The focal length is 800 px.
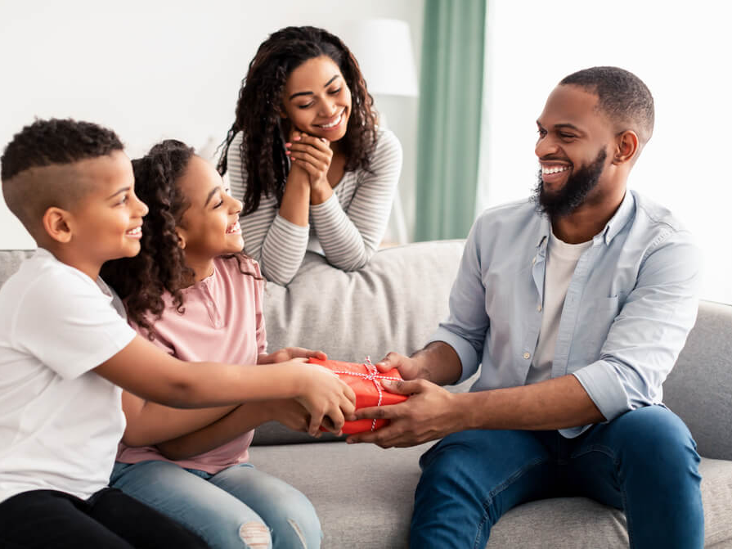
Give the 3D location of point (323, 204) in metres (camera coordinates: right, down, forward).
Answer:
(-0.11, -0.19, 2.12)

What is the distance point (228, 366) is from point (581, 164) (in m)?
0.83

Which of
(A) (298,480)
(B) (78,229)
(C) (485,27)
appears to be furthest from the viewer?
(C) (485,27)

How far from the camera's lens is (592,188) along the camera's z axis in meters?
1.63

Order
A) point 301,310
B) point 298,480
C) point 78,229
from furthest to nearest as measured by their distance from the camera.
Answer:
point 301,310, point 298,480, point 78,229

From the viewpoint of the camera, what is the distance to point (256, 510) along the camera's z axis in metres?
1.37

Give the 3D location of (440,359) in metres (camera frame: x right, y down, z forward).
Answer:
(0.16, 0.19, 1.75)

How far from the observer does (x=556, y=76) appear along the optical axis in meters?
3.31

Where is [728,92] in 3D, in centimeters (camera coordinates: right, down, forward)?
(112, -56, 247)

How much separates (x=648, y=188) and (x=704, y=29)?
0.55 metres

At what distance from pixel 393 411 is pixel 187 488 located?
391 millimetres

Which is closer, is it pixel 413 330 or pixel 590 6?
pixel 413 330

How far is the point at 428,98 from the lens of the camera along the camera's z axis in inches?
174

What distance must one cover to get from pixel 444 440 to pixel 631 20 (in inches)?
76.2

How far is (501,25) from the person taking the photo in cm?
376

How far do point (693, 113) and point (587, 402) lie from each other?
1.48 meters

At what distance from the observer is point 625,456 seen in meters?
1.41

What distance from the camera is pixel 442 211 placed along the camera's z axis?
427 centimetres

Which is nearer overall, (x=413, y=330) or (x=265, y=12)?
(x=413, y=330)

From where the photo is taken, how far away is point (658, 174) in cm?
274

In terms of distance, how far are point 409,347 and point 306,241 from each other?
14.9 inches

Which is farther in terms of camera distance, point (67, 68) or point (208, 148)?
point (67, 68)

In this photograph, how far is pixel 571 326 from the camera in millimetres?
1606
